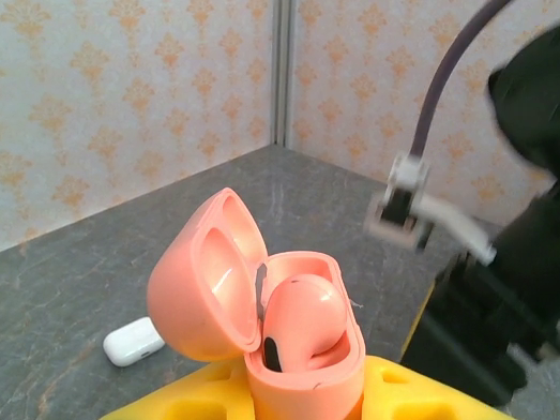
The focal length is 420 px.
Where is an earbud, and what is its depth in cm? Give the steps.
Pixel: (304, 324)
Edges: (263, 323), (345, 323)
Size in pixels = 345 − 263 = 82 px
Real size ≈ 1.4 cm
Distance = focal length × real size / size in pixels = 420 × 1.4 / 82 = 7.2 cm
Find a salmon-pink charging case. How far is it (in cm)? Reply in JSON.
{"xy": [202, 282], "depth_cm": 6.2}
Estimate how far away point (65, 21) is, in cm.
56.9
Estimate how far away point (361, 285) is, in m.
0.564
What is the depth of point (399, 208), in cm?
24.4
